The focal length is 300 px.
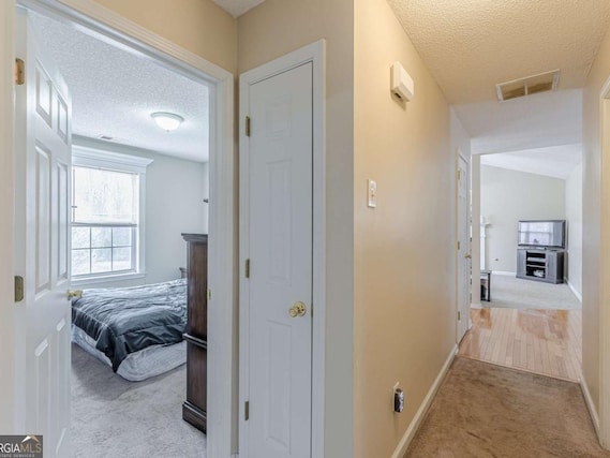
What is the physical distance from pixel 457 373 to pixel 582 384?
0.92 m

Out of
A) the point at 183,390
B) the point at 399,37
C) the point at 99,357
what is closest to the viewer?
the point at 399,37

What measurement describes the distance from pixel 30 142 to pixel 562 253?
31.3ft

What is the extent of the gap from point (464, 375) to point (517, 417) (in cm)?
59

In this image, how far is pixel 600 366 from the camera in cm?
172

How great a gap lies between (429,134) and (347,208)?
4.51 feet

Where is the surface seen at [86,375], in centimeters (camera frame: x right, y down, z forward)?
(-197, 133, 281)

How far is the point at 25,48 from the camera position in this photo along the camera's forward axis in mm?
1097

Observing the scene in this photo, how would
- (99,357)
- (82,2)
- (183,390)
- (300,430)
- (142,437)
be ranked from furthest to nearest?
(99,357)
(183,390)
(142,437)
(300,430)
(82,2)

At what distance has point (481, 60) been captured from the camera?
2039 millimetres

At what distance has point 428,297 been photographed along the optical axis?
2163mm

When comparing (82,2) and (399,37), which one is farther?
(399,37)

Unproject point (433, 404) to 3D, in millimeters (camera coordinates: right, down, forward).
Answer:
(956, 1303, 2190)

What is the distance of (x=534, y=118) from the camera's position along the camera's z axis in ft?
9.92

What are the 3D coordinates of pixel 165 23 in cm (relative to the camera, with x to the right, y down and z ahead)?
(-61, -90, 135)

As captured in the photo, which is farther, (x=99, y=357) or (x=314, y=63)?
(x=99, y=357)

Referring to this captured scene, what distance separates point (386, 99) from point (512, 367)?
2786 millimetres

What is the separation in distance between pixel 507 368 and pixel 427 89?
259cm

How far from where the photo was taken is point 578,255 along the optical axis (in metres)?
5.98

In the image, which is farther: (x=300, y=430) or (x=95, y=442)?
(x=95, y=442)

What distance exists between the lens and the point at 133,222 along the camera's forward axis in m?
4.98

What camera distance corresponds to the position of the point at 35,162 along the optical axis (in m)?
1.23

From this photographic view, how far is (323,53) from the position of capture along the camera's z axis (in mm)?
1316
